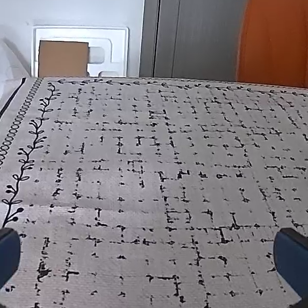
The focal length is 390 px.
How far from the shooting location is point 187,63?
1.90 metres

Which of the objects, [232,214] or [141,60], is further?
[141,60]

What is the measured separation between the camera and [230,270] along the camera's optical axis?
0.31 meters

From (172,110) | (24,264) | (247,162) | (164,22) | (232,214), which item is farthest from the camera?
(164,22)

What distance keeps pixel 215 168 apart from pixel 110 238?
0.16 metres

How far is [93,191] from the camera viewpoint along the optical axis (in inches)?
15.21

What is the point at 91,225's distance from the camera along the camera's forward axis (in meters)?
0.35

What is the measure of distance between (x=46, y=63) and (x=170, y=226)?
1.59 metres

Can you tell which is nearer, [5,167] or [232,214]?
[232,214]

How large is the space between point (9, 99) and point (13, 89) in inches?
2.05

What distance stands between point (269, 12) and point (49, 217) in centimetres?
77.1

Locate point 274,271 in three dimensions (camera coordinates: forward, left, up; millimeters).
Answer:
(311, -104, -102)

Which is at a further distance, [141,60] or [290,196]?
[141,60]

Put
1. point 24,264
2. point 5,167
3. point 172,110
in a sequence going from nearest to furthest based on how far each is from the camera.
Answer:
point 24,264 < point 5,167 < point 172,110

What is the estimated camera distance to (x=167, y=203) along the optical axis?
386 mm

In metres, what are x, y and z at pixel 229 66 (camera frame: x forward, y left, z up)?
(1.927, -0.393, 0.447)

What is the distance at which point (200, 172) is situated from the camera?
1.409 feet

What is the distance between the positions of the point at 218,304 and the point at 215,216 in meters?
0.11

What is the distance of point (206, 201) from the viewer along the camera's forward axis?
0.39 m

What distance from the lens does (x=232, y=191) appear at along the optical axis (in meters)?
0.41

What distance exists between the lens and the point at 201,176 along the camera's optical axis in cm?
42.4

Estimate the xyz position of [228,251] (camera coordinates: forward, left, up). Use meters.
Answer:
(0.333, -0.066, -0.087)

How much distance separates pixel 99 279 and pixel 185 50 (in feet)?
5.57
